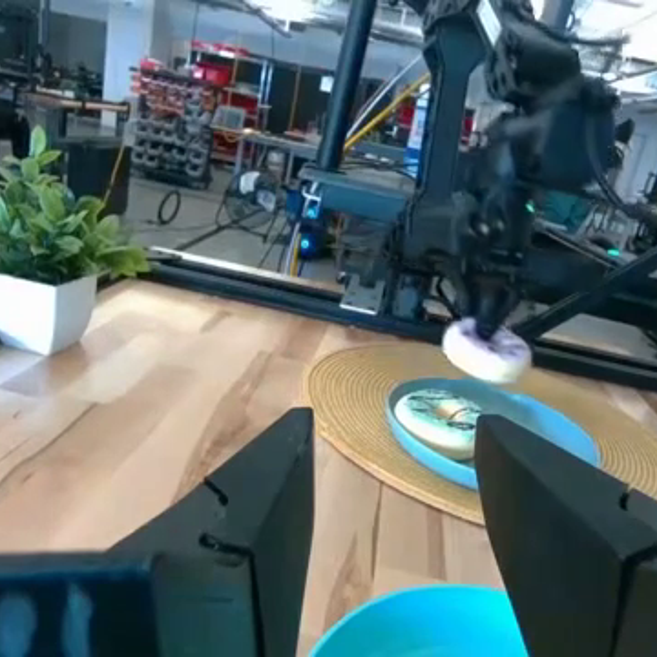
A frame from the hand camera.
Gripper-to-round teal plate @ [420, 623] alignment offset, please. -> Right by 2.2 cm and down by 16.1 cm
Ignoring left-right and up-down, how far ahead of the fingers along the gripper's pointing direction is the round teal plate @ [420, 623]? -> About 11.1 cm
